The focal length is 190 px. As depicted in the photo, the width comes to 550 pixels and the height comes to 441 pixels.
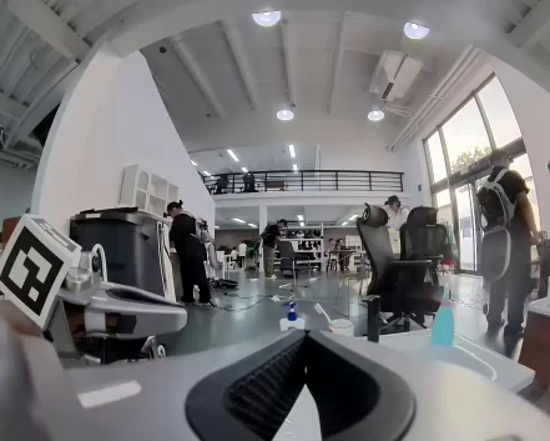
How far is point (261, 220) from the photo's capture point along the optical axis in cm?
625.7

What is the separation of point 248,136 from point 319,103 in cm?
274.3

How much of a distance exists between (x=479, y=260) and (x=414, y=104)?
15.543 ft

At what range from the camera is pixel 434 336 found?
423mm

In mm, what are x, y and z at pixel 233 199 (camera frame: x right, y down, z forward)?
(-1411, -730, 6513)

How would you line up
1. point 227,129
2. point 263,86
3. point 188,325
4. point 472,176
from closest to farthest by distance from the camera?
point 188,325
point 472,176
point 263,86
point 227,129

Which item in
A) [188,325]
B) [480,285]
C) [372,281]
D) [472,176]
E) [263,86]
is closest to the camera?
[372,281]

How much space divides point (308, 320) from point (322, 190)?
477.8cm

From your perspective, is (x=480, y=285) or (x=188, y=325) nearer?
(x=188, y=325)

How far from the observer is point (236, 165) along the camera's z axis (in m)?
8.049

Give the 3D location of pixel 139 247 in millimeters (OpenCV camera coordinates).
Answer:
(-875, 156, 1102)

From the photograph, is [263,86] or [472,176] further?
[263,86]

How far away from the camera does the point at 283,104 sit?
6.175 metres

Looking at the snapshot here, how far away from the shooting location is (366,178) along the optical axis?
5966mm

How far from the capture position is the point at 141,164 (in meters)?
2.435

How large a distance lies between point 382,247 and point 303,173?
547.6 cm

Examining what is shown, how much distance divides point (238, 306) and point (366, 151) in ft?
21.037

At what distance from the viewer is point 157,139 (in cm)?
278.7

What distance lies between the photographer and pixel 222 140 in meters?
6.789

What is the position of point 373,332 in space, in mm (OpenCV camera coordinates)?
(300, 351, 473)

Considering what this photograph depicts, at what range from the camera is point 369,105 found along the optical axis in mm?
5356

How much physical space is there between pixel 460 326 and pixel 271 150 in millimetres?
7784
